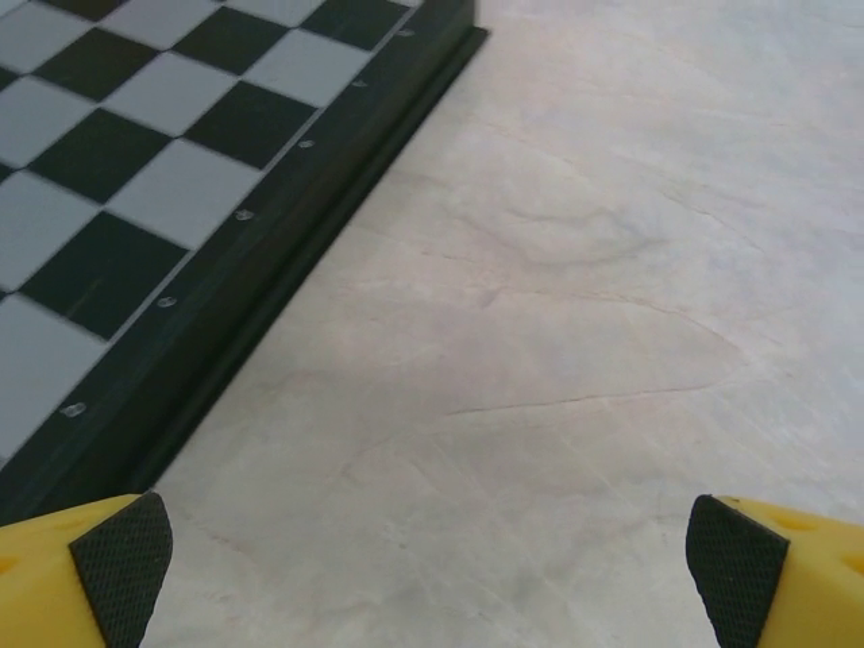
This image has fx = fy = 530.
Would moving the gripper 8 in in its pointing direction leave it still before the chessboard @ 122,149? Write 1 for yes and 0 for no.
0
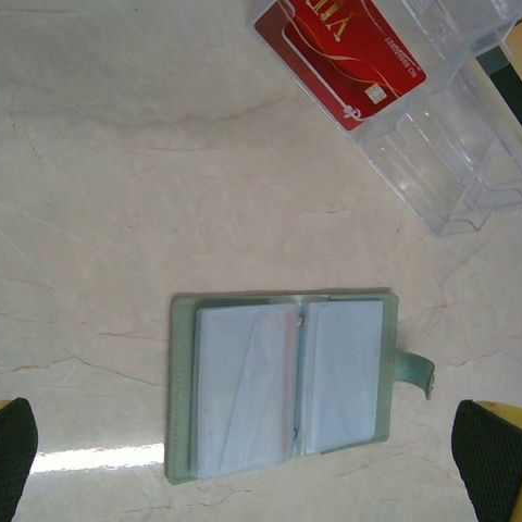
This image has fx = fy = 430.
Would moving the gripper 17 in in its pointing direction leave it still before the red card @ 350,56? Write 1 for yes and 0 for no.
0
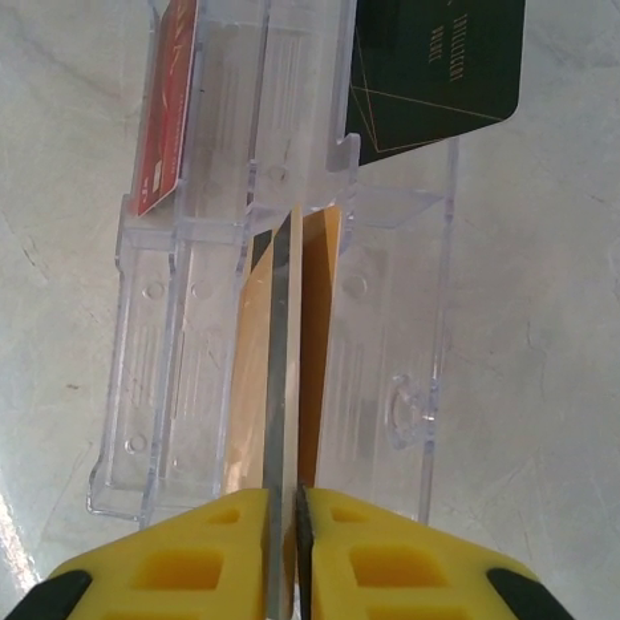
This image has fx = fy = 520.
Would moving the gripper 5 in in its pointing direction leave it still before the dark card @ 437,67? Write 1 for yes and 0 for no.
0
